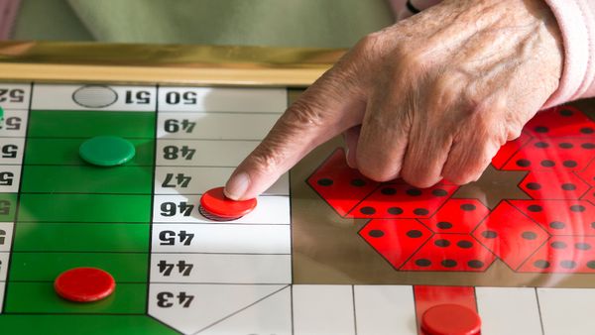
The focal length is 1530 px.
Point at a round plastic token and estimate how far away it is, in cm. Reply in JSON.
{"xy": [84, 284], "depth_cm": 54.5}
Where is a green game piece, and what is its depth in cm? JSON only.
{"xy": [106, 151], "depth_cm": 60.0}
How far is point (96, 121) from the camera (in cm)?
61.8
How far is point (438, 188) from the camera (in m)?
0.603
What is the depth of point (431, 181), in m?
0.595
